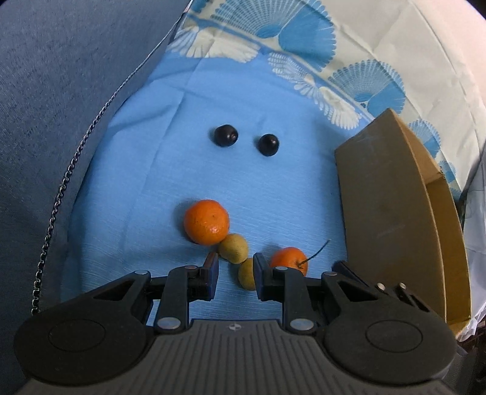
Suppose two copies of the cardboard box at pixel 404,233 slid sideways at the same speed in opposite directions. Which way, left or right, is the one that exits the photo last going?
left

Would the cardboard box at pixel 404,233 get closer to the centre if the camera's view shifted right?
yes

